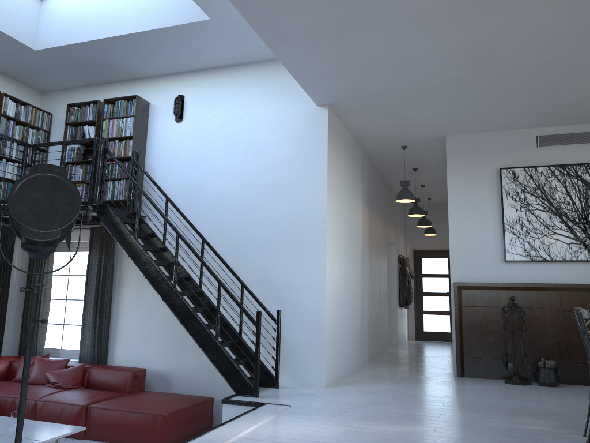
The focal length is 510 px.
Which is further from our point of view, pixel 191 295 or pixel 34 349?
pixel 34 349

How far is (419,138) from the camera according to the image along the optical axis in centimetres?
749

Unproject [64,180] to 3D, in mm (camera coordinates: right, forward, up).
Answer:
(-1085, 2401, 97)

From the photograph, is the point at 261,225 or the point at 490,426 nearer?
the point at 490,426

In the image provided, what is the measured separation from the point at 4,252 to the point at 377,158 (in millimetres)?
5819

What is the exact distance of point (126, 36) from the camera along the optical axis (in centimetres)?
613

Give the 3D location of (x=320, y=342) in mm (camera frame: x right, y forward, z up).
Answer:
(283, 5773, -1596)

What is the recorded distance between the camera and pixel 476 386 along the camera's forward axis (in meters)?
5.95

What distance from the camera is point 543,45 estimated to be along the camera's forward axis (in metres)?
4.70

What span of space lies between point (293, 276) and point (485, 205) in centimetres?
291

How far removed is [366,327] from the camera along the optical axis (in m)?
7.88

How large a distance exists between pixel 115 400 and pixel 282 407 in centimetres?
208

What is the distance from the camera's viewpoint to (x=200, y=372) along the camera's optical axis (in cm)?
619

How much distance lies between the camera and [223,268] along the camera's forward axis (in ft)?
20.8

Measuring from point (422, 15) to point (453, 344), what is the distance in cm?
441

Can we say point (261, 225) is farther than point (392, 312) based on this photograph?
No

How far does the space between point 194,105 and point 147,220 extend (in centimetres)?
168

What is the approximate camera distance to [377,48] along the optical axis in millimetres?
4835

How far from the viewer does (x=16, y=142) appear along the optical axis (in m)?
6.34

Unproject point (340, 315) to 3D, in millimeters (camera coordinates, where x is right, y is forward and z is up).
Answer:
(568, 6411, -1433)

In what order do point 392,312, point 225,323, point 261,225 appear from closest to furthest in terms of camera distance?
point 225,323 < point 261,225 < point 392,312

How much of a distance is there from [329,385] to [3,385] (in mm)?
3898

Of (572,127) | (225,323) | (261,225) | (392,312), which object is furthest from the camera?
(392,312)
